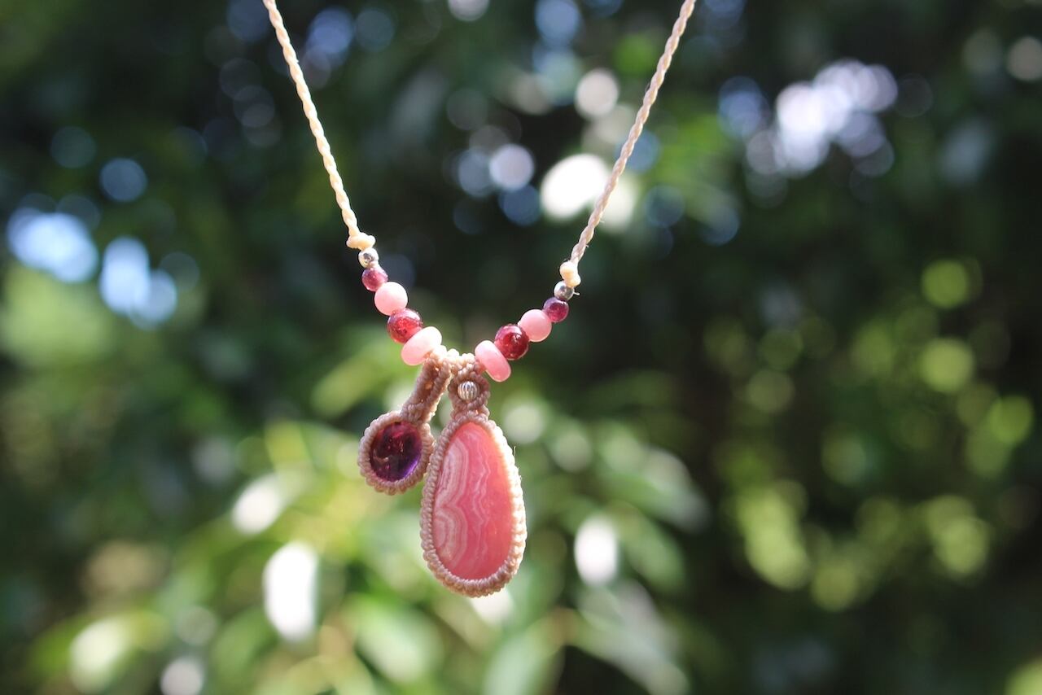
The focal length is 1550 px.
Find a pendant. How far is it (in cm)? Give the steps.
Location: (454, 478)
Edges: (427, 359), (490, 592)
Size in the image = sqrt((490 - 427)**2 + (592 - 359)**2) = 241 px
Real size ~ 4.3 cm
Distance from the camera = focal length * real size / size in the image = 1550 * 4.3 / 241 = 27.7 cm
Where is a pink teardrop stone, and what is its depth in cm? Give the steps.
Location: (472, 505)
Edges: (472, 422), (472, 579)
Size in the image = 579 - 422 = 157 px
Real size ~ 2.8 cm
Distance from the camera = focal length * real size / size in the image = 1550 * 2.8 / 157 = 27.6 cm
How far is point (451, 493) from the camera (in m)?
0.278
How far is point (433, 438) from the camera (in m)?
0.287
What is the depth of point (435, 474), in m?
0.280
